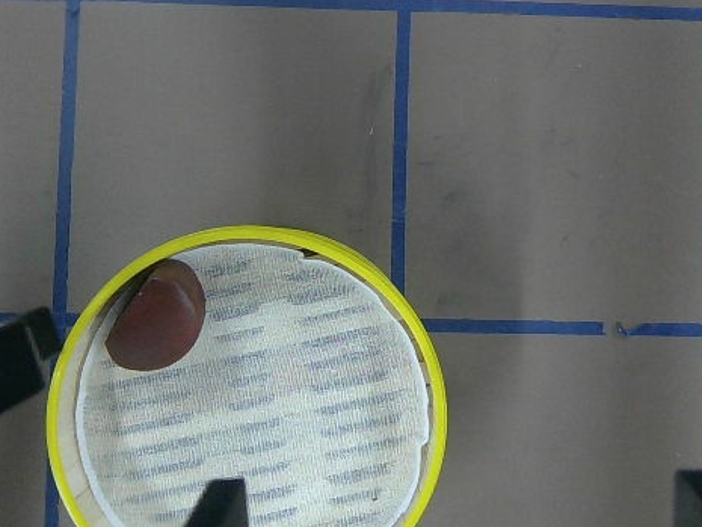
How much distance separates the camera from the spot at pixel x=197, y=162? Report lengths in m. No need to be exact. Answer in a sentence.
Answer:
From the viewpoint of this photo, the spot at pixel x=197, y=162 is 0.52 m away.
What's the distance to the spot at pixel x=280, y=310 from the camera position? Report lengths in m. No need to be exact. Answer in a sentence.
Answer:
The distance between the camera and the spot at pixel x=280, y=310 comes out to 0.44 m.
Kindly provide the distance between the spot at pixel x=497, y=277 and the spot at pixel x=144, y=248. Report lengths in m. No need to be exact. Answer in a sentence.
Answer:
As the crow flies, the spot at pixel x=497, y=277 to the spot at pixel x=144, y=248 is 0.26 m.
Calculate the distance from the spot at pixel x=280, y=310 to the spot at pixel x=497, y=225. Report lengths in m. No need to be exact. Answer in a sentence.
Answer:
Between the spot at pixel x=280, y=310 and the spot at pixel x=497, y=225, the distance is 0.18 m.
